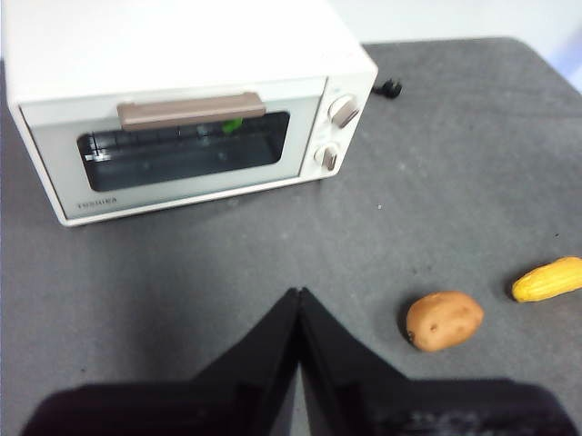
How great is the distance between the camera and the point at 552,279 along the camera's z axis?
21.49 inches

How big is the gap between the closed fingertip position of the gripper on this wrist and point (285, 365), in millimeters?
28

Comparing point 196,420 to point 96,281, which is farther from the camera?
point 96,281

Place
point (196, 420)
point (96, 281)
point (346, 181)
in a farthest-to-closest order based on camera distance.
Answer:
point (346, 181) > point (96, 281) > point (196, 420)

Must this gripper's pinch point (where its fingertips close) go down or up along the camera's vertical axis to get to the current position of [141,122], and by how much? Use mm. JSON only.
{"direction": "up", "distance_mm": 115}

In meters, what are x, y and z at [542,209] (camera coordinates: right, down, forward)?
(0.399, -0.015, 0.679)

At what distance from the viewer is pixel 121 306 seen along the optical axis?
459 mm

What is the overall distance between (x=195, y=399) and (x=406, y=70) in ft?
2.942

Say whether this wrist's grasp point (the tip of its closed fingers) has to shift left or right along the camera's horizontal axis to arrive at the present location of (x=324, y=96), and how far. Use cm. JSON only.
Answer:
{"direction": "right", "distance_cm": 2.8}

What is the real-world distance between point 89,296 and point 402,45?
0.794 meters

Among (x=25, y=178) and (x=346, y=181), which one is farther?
(x=346, y=181)

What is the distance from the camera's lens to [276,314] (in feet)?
0.358

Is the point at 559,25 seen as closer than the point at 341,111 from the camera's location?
No

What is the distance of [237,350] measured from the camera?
0.090 m

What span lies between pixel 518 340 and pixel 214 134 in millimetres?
454

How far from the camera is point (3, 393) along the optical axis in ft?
1.278

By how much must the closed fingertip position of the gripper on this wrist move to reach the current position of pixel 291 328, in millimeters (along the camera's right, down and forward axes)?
(-3, -2, -20)

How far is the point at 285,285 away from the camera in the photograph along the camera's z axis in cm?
51.1

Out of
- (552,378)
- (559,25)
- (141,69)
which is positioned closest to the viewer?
(141,69)

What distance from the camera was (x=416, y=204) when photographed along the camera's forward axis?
634 mm

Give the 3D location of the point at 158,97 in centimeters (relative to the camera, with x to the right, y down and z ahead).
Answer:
(-12.8, -11.2, 38.1)

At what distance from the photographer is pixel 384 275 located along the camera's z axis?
54.5 centimetres

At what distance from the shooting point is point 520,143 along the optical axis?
77.5 centimetres

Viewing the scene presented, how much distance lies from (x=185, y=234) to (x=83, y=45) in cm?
23.6

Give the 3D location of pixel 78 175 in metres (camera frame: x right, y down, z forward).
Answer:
(-0.224, -0.044, 0.425)

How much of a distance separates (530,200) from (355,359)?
710 millimetres

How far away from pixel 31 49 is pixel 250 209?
29.9cm
